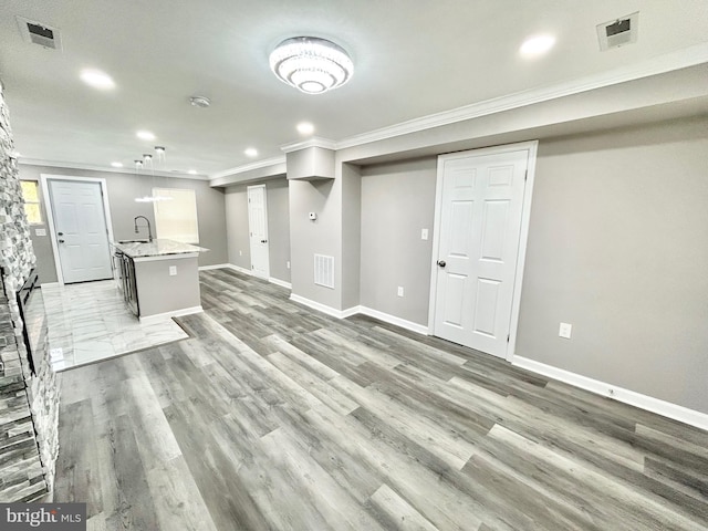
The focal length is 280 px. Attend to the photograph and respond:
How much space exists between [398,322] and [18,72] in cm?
417

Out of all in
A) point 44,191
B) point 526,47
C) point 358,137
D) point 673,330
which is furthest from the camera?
point 44,191

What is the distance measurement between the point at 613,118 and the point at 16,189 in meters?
4.36

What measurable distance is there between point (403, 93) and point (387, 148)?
999 millimetres

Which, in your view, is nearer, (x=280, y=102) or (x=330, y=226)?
(x=280, y=102)

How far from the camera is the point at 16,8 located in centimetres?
137

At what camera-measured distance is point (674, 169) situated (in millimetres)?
2055

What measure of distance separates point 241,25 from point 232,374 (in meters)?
2.63

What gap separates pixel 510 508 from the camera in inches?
58.5

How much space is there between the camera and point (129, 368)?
274 centimetres

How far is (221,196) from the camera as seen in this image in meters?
7.52

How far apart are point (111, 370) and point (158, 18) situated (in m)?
2.92

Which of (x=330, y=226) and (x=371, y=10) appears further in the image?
(x=330, y=226)

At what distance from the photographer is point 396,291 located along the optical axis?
396 cm

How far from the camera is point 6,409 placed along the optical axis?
1341mm

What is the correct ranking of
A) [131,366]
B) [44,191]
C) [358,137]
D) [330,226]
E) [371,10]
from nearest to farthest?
[371,10] → [131,366] → [358,137] → [330,226] → [44,191]

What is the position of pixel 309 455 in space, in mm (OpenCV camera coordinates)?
(-284, 1201, 1792)

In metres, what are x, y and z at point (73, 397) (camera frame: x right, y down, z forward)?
(-2.28, 1.08, 2.30)

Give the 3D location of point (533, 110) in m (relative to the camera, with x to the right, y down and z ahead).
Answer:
(1.44, -1.25, 2.27)

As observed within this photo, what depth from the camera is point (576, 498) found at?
60.7 inches

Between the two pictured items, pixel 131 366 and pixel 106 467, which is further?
pixel 131 366

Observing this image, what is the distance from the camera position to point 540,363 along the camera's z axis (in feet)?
9.09

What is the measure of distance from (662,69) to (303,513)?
3299 mm
